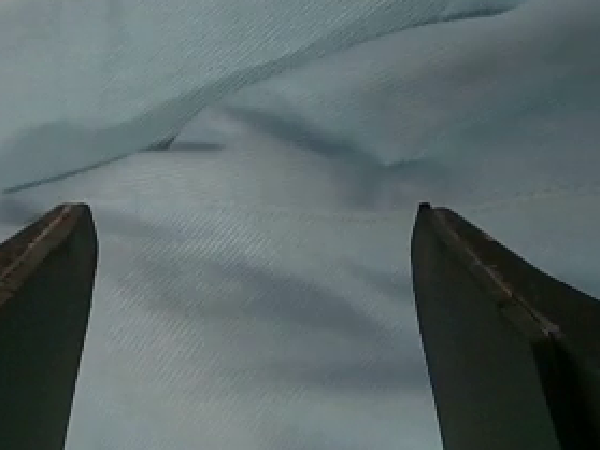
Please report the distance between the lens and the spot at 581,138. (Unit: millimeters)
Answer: The distance between the lens and the spot at 581,138 is 213 millimeters.
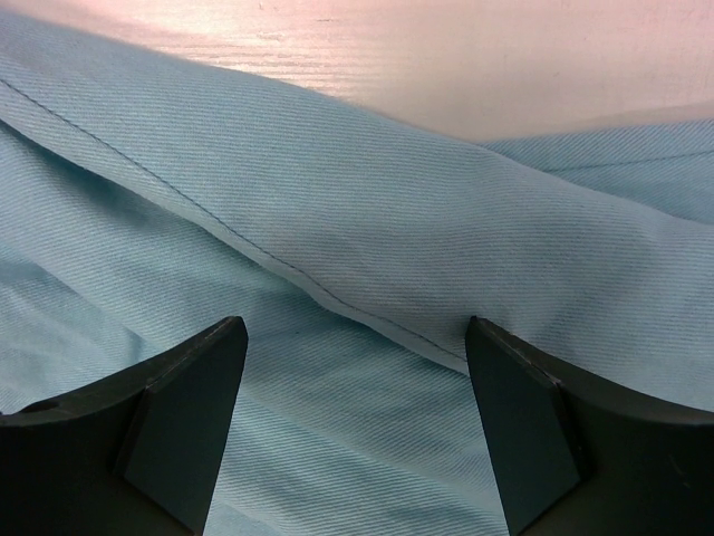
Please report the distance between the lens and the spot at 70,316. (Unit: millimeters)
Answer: The distance between the lens and the spot at 70,316 is 176 millimeters.
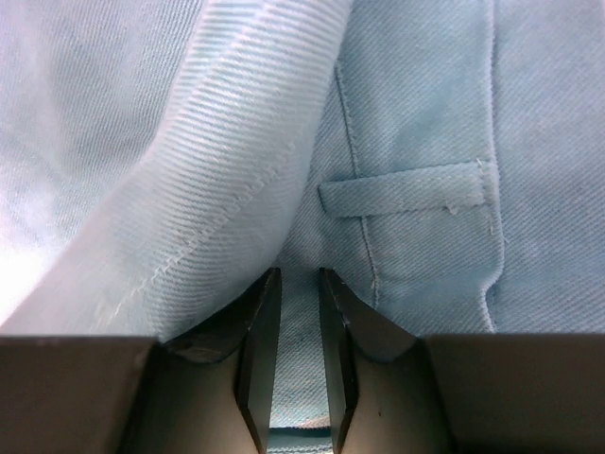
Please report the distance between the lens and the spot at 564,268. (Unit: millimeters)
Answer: The distance between the lens and the spot at 564,268 is 114 millimeters.
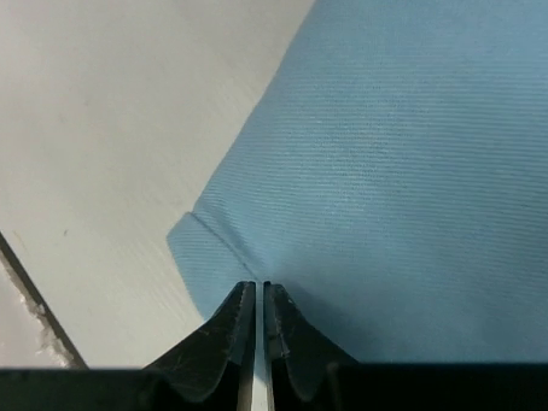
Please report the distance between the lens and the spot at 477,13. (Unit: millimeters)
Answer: The distance between the lens and the spot at 477,13 is 139 millimeters.
